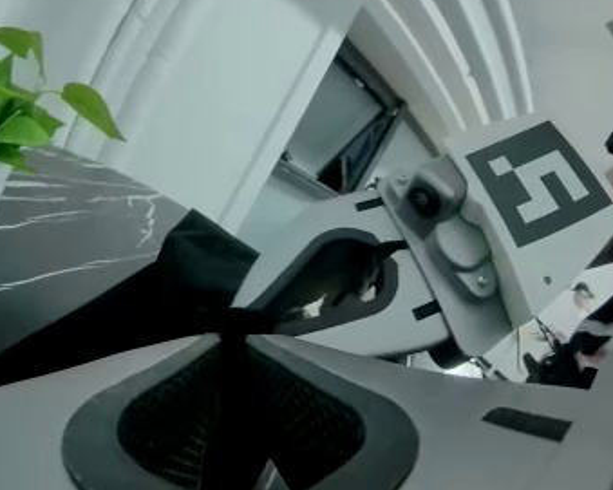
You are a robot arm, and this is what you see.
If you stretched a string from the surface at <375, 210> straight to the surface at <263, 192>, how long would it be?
1.54 m

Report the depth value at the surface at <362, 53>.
1.50 m

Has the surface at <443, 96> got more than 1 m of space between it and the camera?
yes

